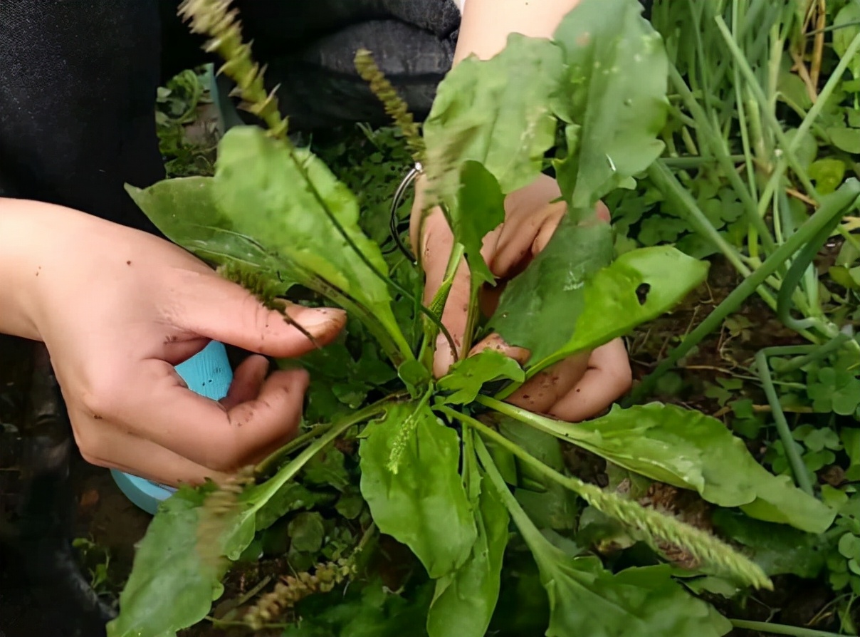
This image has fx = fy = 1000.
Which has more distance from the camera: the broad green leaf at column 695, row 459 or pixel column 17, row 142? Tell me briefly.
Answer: pixel column 17, row 142
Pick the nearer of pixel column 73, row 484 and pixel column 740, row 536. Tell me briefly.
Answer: Pixel column 740, row 536 is nearer.
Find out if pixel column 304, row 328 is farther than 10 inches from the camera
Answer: Yes
